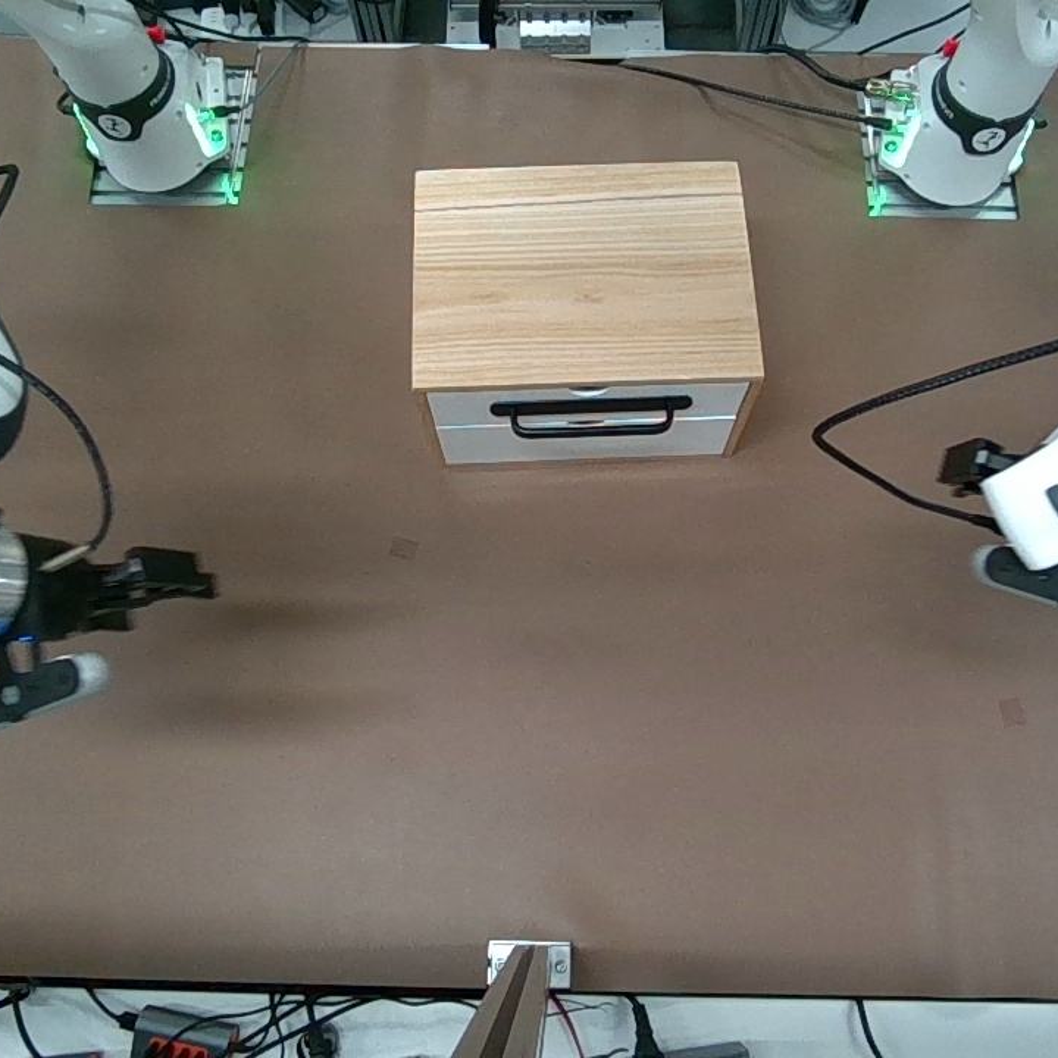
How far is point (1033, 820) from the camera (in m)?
1.008
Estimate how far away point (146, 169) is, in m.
1.231
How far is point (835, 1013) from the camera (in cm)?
95.9
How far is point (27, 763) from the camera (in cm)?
103.1
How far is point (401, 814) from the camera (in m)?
1.015
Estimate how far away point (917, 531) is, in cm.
111.3
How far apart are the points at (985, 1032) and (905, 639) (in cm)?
39.8
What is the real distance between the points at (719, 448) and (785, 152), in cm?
46.5
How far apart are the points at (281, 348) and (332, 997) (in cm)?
74.3
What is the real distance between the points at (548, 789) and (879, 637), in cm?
40.6
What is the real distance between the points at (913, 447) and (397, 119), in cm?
80.6
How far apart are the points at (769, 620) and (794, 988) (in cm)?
37.7
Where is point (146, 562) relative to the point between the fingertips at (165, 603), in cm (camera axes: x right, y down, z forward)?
2.8, -3.8, -10.6
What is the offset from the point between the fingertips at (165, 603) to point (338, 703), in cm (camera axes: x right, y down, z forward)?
9.3, 12.8, 24.1
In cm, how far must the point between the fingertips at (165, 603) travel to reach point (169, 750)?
30.4
